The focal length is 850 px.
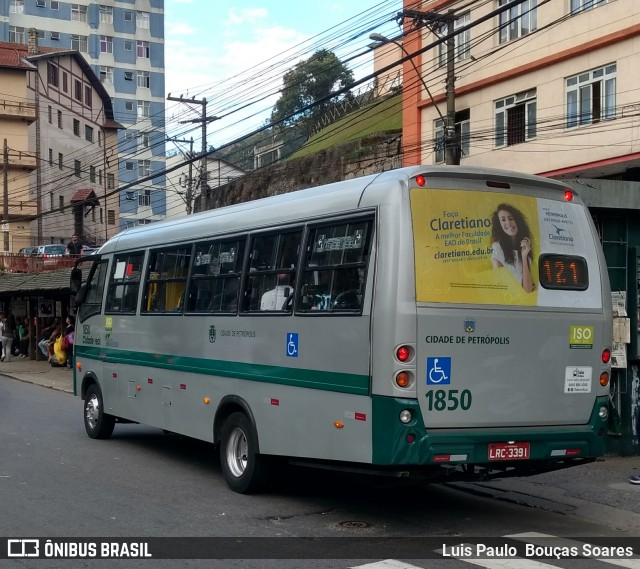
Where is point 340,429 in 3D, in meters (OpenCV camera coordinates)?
(0.18, 1.25, 7.29)

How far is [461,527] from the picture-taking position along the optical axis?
7.57 meters

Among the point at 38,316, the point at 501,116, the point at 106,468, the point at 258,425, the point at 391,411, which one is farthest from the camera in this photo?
the point at 38,316

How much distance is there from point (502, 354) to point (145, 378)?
5520mm

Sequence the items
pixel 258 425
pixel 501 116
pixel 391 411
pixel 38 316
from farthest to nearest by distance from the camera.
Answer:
pixel 38 316 > pixel 501 116 > pixel 258 425 > pixel 391 411

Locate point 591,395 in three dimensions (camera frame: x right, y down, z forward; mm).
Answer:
(2461, 1006, 7680)

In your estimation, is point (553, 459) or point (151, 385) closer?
point (553, 459)

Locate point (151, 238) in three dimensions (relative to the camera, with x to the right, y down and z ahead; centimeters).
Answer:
(-224, -61, 1127)

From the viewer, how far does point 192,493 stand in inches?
352

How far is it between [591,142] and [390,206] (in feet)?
53.7

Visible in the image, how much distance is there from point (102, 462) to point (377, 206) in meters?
5.69

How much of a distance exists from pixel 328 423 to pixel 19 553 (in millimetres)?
2699

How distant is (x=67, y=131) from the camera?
6412 centimetres

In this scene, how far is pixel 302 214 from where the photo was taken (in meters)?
8.16

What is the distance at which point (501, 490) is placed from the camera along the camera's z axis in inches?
363

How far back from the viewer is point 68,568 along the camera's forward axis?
6195 mm

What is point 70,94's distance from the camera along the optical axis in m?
65.3

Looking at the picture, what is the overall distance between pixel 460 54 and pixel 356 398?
19798 millimetres

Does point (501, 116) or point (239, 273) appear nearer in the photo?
point (239, 273)

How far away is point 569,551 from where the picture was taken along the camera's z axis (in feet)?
22.2

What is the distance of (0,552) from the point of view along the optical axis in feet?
21.5

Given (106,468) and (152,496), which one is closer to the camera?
(152,496)

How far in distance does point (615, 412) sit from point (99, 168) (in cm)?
6468
